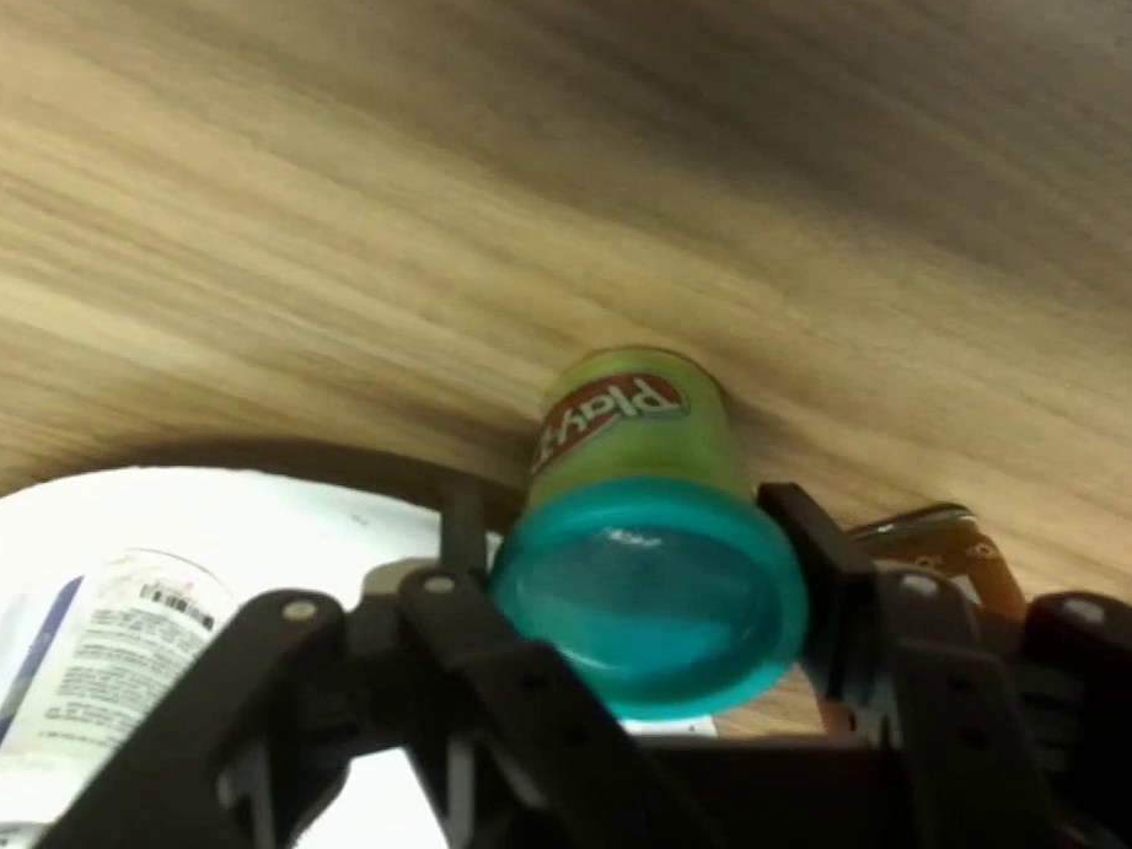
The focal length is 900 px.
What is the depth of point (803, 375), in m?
0.179
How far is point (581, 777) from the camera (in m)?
0.081
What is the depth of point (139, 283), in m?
0.181
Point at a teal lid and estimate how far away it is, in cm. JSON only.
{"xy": [648, 576], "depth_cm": 14.7}
